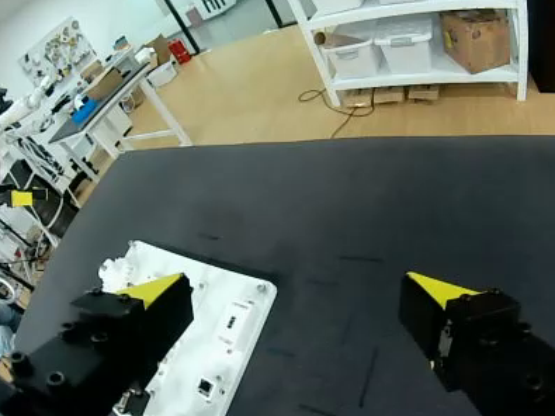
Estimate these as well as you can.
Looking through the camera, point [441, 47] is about 123.3 centimetres away.
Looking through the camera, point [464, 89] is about 125.3 centimetres away.
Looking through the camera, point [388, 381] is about 20.7 centimetres away.
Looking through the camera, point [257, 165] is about 45.8 centimetres away.
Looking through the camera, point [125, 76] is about 161.5 centimetres away.
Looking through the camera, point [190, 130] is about 225.8 centimetres away.
